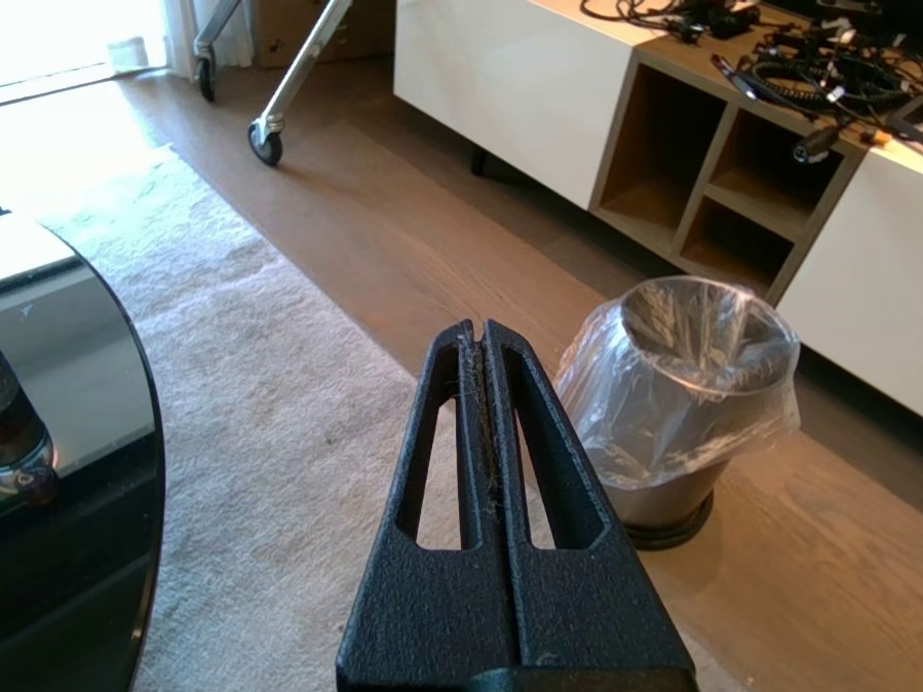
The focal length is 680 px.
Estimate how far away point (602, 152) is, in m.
1.179
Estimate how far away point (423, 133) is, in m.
1.662
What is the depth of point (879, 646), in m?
0.828
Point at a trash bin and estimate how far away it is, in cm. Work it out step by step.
Location: (659, 427)
Edge pixels: (631, 290), (727, 462)
Apparent size = √((727 − 631)² + (462 − 290)²) = 197 px
Physical size ≈ 21.8 cm
Depth = focal length × physical size ÷ apparent size = 680 × 21.8 ÷ 197 = 75.2 cm
